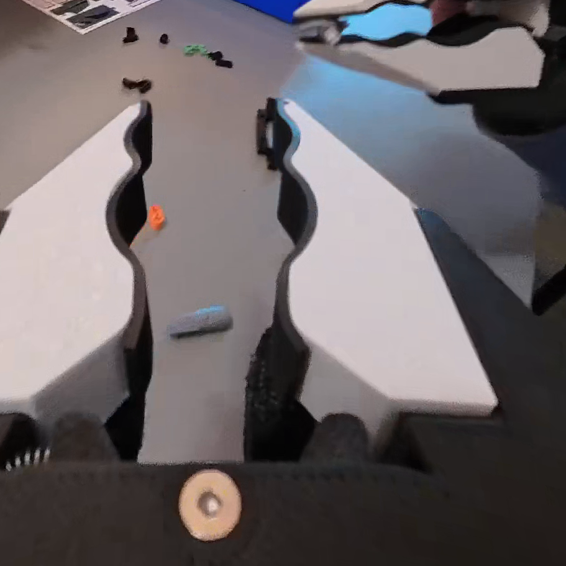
Q1. Say the depth of the spot at (343, 147). (Unit: centimetres) Just the number.
A1. 10.9

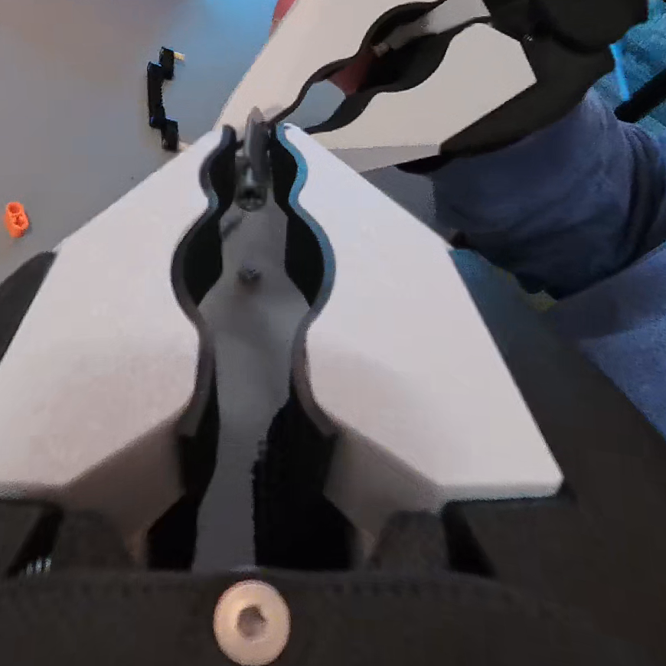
Q2. Say the depth of the spot at (353, 403). (Unit: centimetres) Just the number.
A2. 7.6

